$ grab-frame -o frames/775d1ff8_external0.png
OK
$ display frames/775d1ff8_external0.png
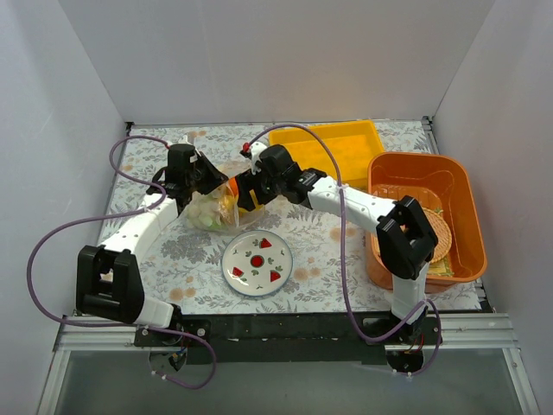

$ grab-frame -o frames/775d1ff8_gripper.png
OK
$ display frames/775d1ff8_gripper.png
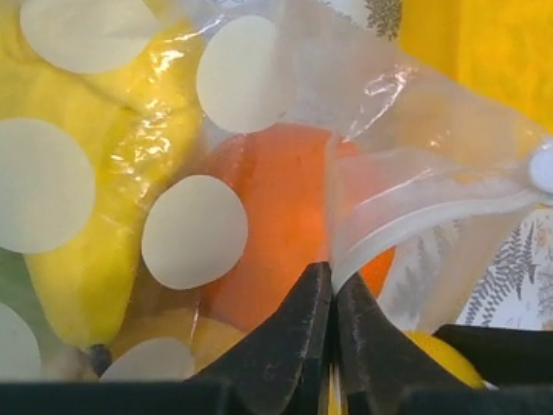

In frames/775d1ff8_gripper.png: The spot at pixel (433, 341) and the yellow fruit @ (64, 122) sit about 14 centimeters from each other.
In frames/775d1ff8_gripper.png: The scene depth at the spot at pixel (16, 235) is 15 centimeters.
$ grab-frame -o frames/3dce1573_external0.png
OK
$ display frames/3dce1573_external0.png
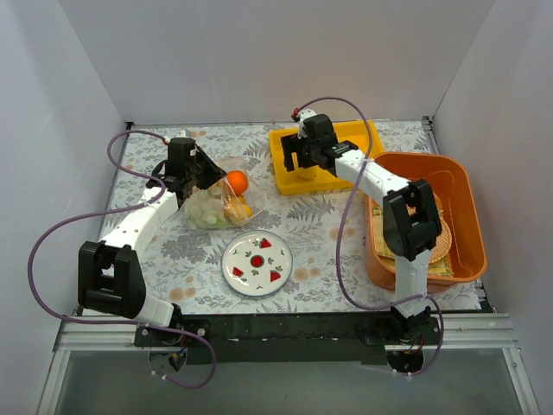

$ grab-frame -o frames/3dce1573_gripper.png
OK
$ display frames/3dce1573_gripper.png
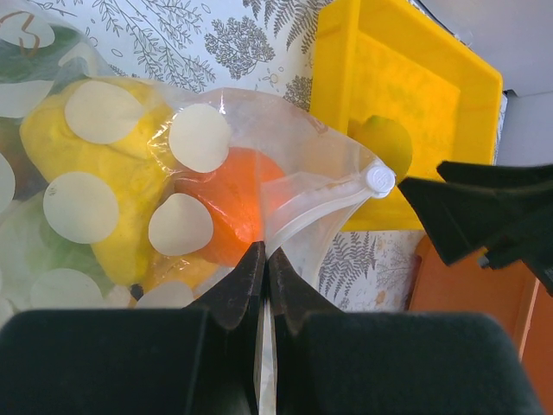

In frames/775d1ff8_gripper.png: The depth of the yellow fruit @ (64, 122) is 15 centimeters.
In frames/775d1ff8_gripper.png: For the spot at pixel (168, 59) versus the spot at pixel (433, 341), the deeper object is the spot at pixel (433, 341).
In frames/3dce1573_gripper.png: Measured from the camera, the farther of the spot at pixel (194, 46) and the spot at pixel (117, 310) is the spot at pixel (194, 46).
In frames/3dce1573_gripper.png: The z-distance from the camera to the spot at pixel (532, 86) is 70 centimeters.
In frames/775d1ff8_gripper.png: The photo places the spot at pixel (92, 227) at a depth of 16 centimeters.
